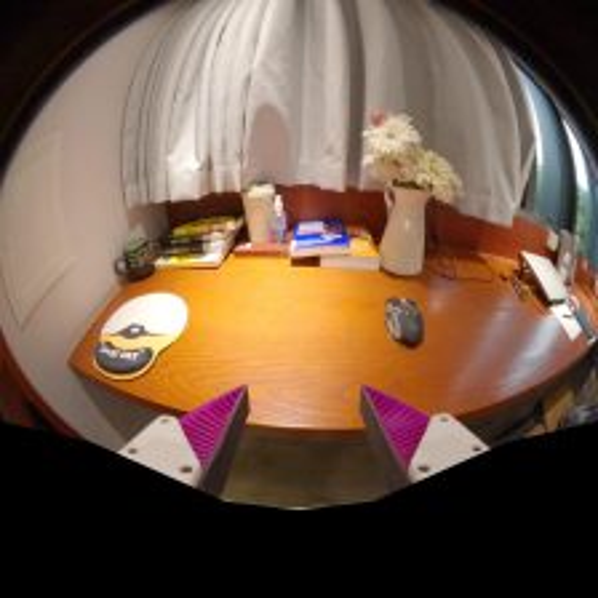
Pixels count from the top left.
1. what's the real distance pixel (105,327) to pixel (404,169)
72.6 centimeters
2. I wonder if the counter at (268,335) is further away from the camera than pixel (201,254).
no
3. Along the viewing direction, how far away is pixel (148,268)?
54.9 centimeters
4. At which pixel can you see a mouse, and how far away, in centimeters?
(404,321), 36.4 centimeters
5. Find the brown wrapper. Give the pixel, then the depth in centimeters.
I can't spot any brown wrapper.
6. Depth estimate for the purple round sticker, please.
I don't see any purple round sticker in this image.
